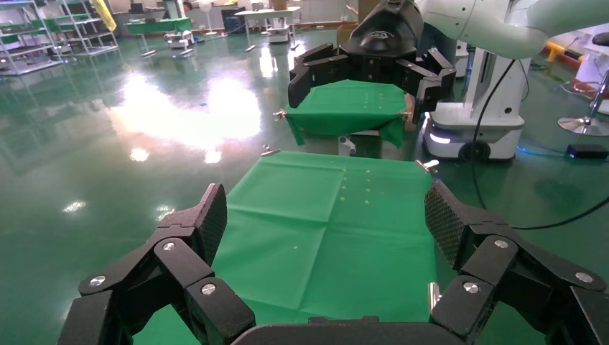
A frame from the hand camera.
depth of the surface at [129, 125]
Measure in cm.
320.6
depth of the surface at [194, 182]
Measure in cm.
234.9
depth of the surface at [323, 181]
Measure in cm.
100.1
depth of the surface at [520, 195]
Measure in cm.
184.5
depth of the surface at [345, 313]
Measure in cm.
61.2
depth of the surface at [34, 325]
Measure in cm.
140.9
